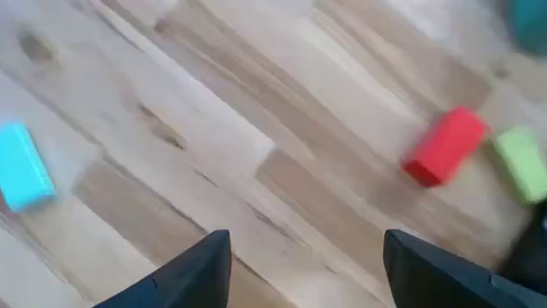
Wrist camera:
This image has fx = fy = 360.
the red block seen at (452, 141) z-depth ... 27 cm
the red block seen at (452, 141) left/right of gripper ... right
the green block seen at (533, 175) left/right of gripper ... right
